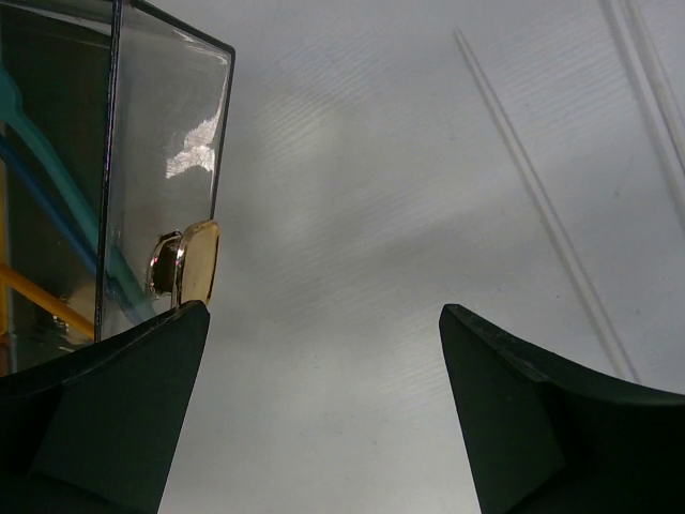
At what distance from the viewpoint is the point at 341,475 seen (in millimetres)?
302

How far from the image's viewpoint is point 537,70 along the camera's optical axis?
208 mm

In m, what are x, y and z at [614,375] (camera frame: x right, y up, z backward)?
(0.161, -0.065, -0.242)

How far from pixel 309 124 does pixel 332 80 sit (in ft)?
0.087

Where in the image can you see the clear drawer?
[161,129]

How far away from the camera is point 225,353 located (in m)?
0.294

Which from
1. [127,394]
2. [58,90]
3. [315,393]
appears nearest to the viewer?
[127,394]

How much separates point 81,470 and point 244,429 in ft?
0.807

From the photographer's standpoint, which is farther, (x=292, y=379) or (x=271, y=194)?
(x=292, y=379)

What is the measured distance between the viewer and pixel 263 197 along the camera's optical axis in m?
0.256

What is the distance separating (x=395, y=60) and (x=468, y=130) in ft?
0.175

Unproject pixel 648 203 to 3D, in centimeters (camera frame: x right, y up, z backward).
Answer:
(16.0, 3.1, -21.4)

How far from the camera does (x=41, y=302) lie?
0.222 m

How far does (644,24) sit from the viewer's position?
0.636 ft

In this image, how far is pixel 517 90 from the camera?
21.2cm

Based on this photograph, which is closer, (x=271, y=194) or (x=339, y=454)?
(x=271, y=194)

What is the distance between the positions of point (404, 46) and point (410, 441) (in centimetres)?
24.3

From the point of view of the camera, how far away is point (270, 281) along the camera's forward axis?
271mm
